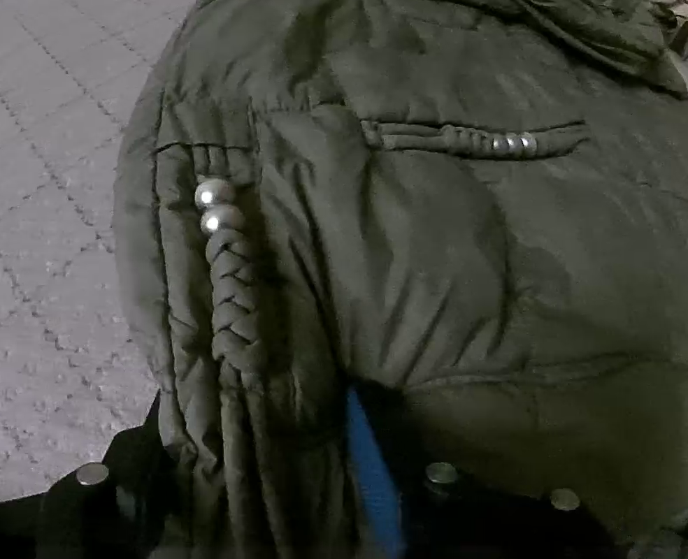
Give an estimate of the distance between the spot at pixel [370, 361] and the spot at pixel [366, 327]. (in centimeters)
about 0.9cm

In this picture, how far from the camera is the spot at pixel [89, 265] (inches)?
about 4.9in

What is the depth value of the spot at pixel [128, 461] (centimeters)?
about 7.4cm

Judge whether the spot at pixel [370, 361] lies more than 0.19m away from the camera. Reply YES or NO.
NO

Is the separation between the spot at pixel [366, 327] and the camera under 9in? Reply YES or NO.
YES

